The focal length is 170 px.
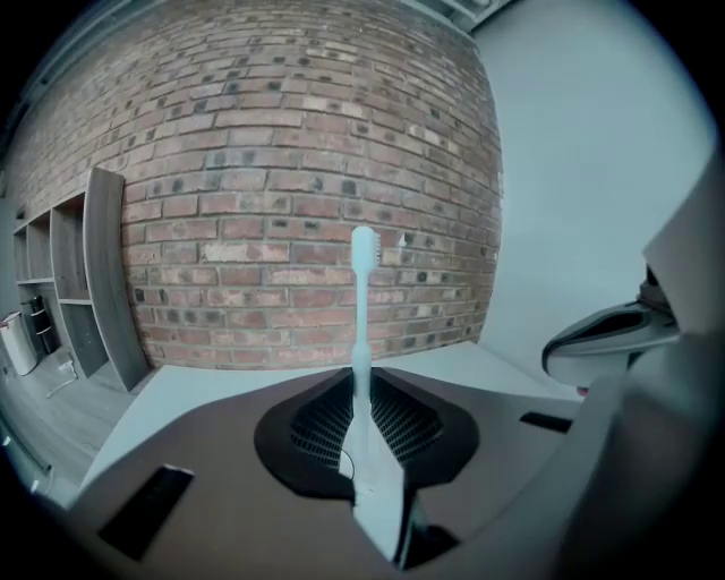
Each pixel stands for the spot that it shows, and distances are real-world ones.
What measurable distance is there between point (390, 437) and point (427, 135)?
0.695m

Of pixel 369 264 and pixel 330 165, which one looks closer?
pixel 369 264

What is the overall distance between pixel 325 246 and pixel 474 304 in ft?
2.132

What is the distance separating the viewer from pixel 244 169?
30.9cm

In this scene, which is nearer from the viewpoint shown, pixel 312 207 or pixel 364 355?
pixel 364 355

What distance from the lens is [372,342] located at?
53.7 centimetres

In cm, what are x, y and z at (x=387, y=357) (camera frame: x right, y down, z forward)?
(9.4, 24.5, 57.4)

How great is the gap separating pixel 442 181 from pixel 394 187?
7.35 inches

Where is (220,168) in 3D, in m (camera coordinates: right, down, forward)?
(-0.337, -0.287, 0.288)

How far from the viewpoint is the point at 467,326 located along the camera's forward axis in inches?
26.87

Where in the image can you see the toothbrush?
(363,329)

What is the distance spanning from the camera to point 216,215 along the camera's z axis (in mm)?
317

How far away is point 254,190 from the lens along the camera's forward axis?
0.333 meters

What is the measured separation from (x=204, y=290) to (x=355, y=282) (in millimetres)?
403

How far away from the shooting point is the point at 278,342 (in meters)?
0.441

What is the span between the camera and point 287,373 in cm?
45.3

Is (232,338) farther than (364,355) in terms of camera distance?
Yes

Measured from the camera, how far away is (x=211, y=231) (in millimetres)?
321
